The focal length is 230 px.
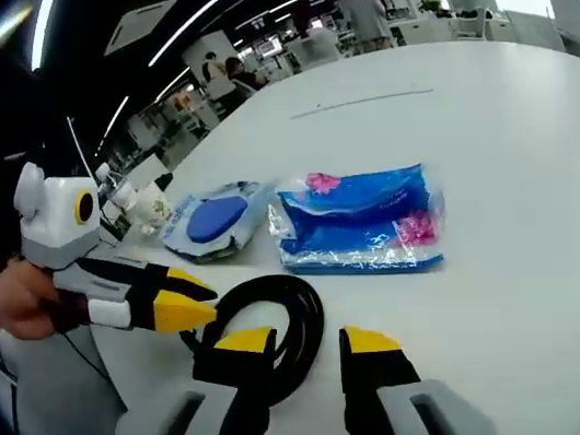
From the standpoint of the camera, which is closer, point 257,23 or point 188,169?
point 188,169

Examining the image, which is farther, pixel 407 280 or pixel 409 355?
pixel 407 280

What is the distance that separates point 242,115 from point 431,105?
64.9cm

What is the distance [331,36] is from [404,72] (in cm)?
215.1

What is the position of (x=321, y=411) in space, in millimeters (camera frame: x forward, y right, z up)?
(100, 17, -115)

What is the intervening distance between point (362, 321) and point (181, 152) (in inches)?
196.36

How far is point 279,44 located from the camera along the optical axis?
9.267ft

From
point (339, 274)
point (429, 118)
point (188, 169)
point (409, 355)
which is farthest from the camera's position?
point (188, 169)

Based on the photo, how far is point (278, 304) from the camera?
6.71 inches

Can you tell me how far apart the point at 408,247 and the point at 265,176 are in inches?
9.07

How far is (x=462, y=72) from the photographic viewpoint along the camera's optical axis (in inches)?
11.79

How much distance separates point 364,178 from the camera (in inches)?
8.61

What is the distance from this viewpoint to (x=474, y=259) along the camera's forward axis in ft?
0.38

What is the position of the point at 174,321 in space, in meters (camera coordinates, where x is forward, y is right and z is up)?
(0.137, -0.082, -0.073)

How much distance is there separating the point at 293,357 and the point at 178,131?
5.17 metres

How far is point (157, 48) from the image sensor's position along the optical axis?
10.394 ft

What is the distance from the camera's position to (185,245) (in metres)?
0.29

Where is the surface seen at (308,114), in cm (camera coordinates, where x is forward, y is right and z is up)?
(43.9, 3.5, 21.2)

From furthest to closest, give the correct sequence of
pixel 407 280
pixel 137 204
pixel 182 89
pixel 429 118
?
pixel 182 89
pixel 137 204
pixel 429 118
pixel 407 280

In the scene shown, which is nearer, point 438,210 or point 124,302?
point 124,302

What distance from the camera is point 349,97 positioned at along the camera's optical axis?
1.332 feet

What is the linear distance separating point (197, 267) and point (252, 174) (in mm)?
167

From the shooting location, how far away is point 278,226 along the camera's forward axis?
197 mm
